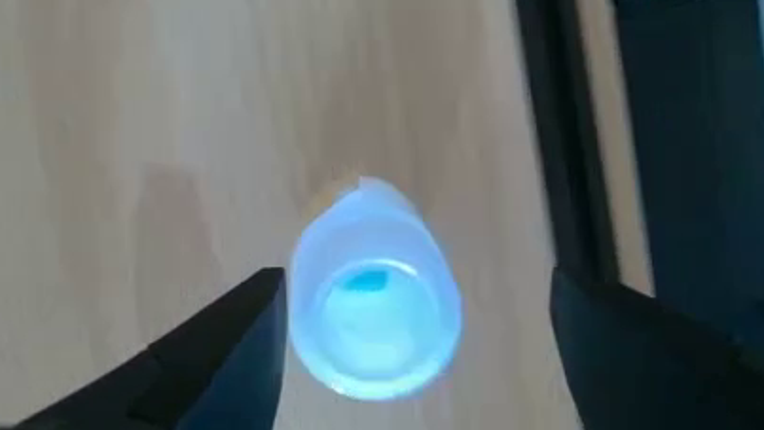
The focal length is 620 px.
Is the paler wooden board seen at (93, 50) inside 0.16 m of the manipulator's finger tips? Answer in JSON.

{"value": true}

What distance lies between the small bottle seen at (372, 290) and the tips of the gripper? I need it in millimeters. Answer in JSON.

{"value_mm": 10}

